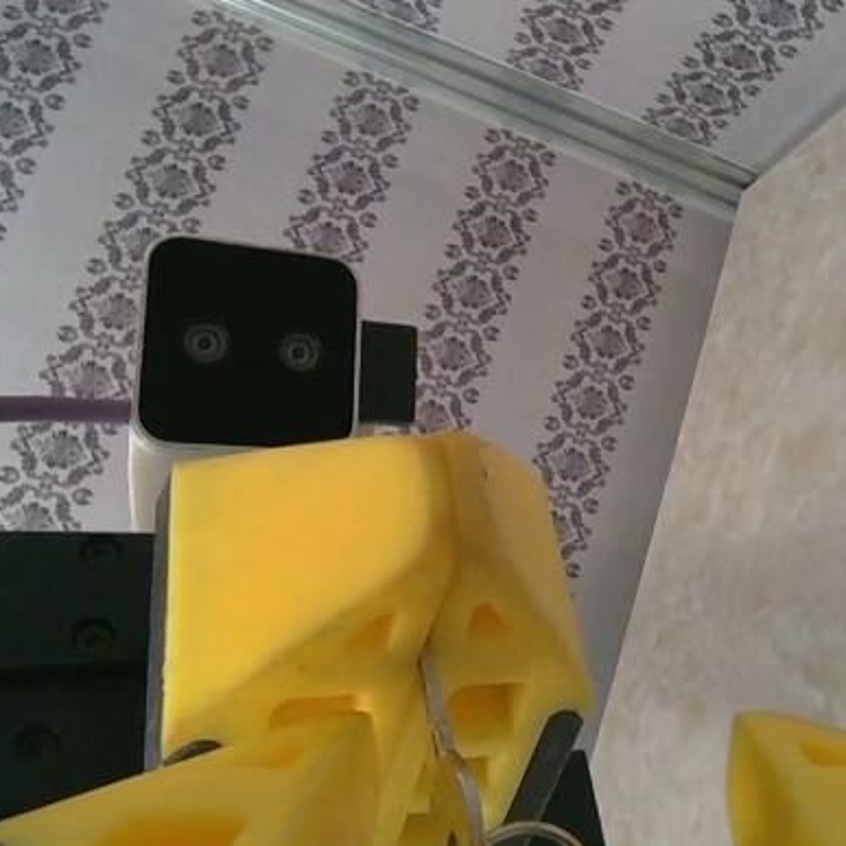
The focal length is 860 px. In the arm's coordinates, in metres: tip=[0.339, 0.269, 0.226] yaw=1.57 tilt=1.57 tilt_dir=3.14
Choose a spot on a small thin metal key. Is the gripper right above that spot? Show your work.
Small thin metal key: pixel (436, 711)
Where the gripper would land: (554, 754)
Error right in the picture ≈ -0.002 m
Error up in the picture ≈ 0.003 m
Picture right, in the arm's axes = (cos(yaw), sin(yaw)) = (cos(1.57), sin(1.57)) = (0.001, 1.000)
Picture up, in the arm's axes = (-sin(yaw), cos(yaw)) = (-1.000, 0.001)
Move = error right × picture right + error up × picture up = -0.002 × (0.001, 1.000) + 0.003 × (-1.000, 0.001) = (-0.003, -0.002) m
Goal = tip + move = (0.339, 0.269) + (-0.003, -0.002) = (0.336, 0.267) m
Length of the move = √((-0.003)² + (-0.002)²) = 0.004 m
Lined up (within 0.02 m)? 0.004 < 0.02, so yes
